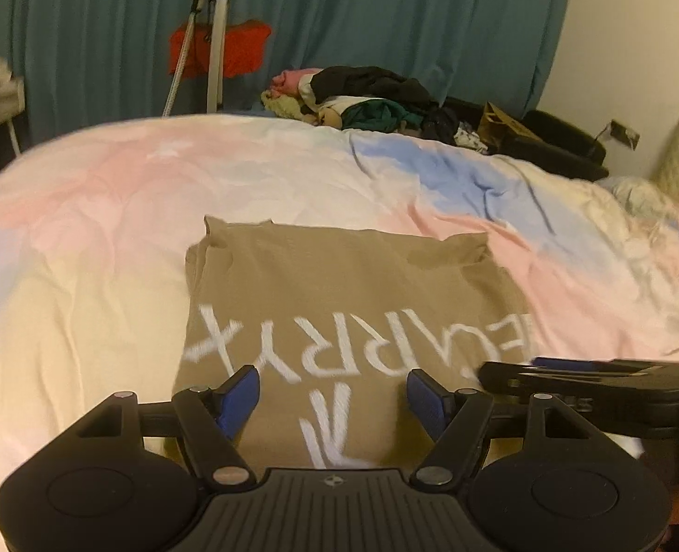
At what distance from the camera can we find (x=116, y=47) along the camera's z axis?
110.1cm

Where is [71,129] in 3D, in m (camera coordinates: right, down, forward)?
(-1.304, -0.743, 1.246)

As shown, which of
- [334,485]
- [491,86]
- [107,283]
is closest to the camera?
[334,485]

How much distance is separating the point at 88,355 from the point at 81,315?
41mm

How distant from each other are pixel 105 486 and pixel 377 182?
441 millimetres

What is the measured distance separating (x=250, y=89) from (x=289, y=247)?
1.429 meters

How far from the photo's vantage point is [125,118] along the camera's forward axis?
4.371 ft

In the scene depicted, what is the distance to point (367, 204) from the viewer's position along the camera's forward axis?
39.6 centimetres

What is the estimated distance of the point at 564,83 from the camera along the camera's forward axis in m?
1.584

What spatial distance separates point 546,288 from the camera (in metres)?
0.346

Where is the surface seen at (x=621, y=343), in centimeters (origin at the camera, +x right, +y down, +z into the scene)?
(30.9, 6.9, 29.0)

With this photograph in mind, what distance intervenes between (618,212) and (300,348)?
86.5 centimetres

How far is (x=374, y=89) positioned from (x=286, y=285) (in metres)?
1.161

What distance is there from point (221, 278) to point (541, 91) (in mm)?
2370

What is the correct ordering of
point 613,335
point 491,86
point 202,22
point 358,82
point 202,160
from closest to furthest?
1. point 613,335
2. point 202,160
3. point 202,22
4. point 358,82
5. point 491,86

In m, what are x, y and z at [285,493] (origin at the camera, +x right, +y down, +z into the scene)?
(-0.010, 0.041, 0.057)

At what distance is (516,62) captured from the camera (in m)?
1.593

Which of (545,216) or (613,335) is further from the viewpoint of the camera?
(545,216)

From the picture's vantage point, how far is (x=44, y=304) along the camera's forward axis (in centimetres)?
20.3

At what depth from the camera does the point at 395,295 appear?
23.6 cm

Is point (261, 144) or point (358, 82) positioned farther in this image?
point (358, 82)

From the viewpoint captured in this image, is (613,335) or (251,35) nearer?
(613,335)

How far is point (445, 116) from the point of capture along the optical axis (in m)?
1.263
